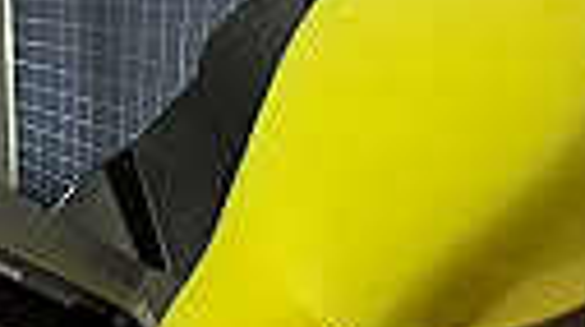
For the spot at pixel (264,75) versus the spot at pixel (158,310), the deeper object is the spot at pixel (264,75).
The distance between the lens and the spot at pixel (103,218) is 49 cm.
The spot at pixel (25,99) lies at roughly 102 cm from the camera.
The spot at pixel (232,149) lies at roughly 40 cm from the camera.
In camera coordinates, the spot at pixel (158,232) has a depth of 48 cm.
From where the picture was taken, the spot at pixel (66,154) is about 97 cm away.
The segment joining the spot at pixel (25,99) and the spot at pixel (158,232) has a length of 79 cm.
